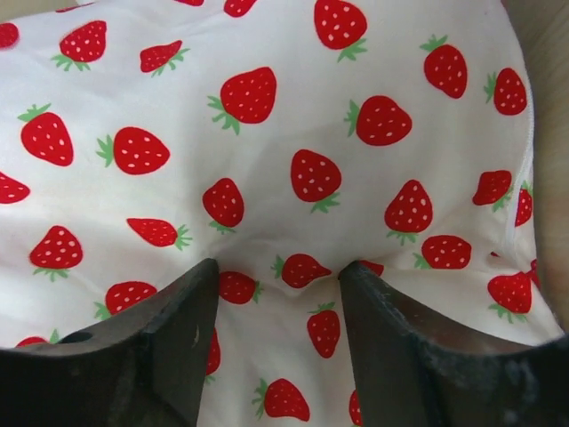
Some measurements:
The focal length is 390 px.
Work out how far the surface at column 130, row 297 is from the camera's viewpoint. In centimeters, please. 14.5
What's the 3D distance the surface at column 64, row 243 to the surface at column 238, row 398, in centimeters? 8.8
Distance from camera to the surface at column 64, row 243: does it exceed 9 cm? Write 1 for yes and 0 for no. 1
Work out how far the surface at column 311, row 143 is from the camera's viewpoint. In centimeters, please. 12.2
